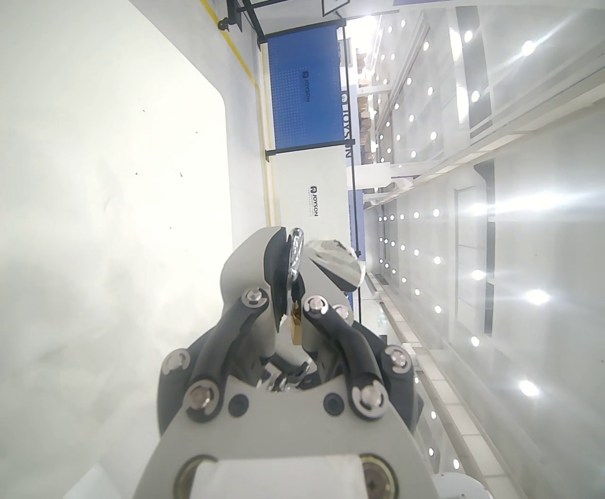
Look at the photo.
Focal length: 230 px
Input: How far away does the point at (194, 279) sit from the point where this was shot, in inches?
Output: Estimated at 17.6 in.
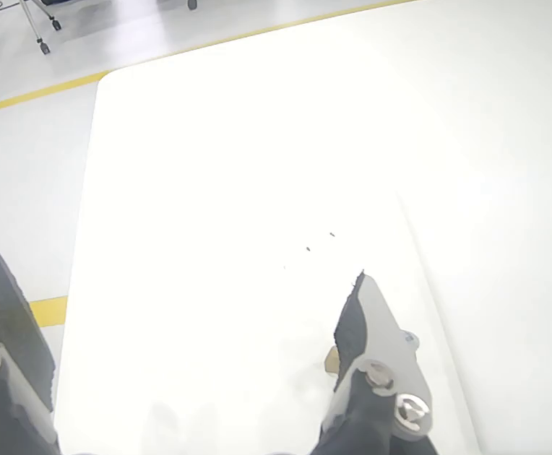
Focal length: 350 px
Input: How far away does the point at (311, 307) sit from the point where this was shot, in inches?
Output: Estimated at 10.2 in.
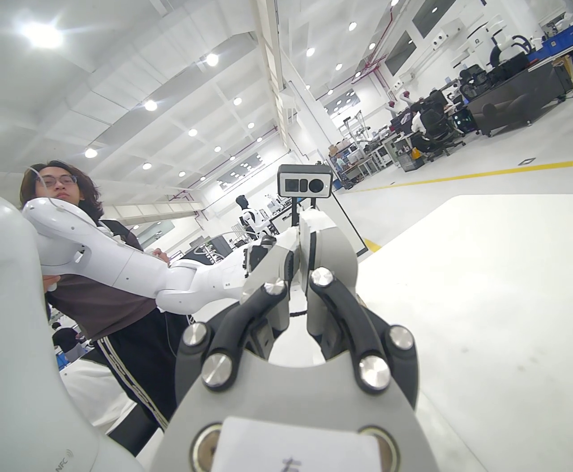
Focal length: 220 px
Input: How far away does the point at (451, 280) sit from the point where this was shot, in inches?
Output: Estimated at 15.6 in.
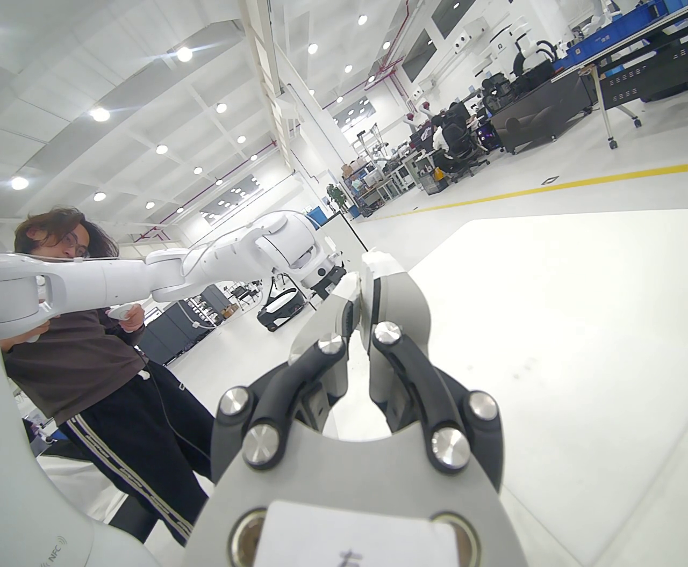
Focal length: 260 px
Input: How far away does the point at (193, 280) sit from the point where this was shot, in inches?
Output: Estimated at 19.8 in.
